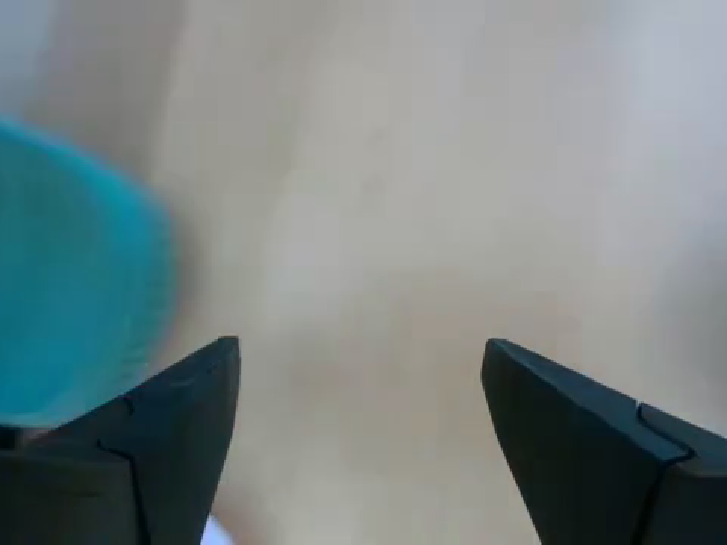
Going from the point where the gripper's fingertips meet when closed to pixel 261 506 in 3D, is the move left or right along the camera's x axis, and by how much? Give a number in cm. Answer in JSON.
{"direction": "left", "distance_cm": 3.2}

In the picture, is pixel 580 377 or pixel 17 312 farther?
pixel 17 312

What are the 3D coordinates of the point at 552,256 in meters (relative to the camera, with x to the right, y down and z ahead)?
(0.054, -0.005, 0.148)

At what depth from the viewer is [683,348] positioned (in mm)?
144

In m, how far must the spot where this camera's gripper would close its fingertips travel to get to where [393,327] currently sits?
0.040

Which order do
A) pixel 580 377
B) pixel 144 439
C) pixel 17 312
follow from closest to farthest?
1. pixel 144 439
2. pixel 580 377
3. pixel 17 312

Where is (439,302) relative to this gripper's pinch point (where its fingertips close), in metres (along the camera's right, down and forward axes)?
(0.022, -0.011, 0.039)

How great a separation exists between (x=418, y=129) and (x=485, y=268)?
0.155 ft

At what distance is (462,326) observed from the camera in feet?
0.486

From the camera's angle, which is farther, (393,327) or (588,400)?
(393,327)

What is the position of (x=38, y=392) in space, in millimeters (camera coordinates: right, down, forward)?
(-85, 31, 120)

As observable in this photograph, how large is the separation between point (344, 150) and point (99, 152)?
8.3 cm

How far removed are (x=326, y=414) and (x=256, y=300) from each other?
0.041m

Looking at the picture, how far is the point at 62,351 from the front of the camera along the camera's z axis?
0.397 ft

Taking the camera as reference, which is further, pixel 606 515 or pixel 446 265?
pixel 446 265

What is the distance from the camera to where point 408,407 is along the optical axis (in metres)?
0.147

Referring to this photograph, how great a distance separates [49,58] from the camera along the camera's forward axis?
0.162 m

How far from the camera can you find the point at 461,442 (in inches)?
5.73

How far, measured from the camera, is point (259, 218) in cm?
15.4

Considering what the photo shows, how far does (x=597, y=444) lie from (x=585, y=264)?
8.6cm

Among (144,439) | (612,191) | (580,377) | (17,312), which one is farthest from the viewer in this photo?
(612,191)

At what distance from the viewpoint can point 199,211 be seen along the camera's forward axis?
0.509ft

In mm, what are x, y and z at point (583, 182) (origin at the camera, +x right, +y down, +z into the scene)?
(64, -26, 149)

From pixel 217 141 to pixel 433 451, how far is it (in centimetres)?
11.8

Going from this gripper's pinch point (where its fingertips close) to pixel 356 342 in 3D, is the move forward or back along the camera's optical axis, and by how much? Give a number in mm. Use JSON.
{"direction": "forward", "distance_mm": 39}

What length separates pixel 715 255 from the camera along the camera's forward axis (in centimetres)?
14.6
